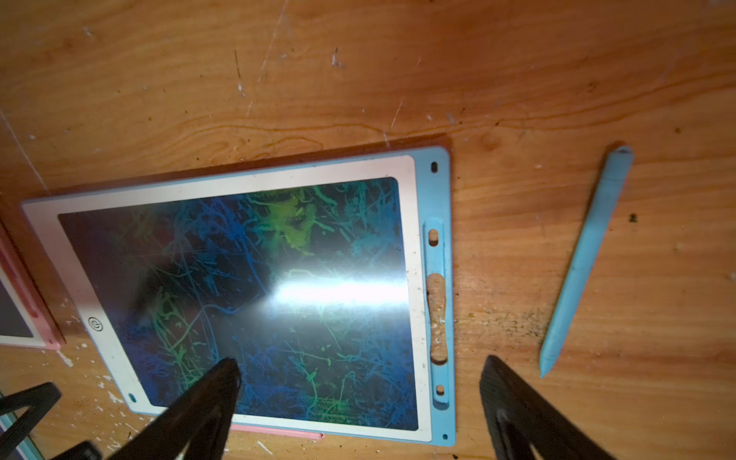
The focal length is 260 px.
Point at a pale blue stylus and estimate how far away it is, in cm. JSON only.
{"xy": [619, 158], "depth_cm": 10.9}
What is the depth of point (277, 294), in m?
0.16
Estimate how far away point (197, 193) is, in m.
0.15
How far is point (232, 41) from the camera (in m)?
0.12
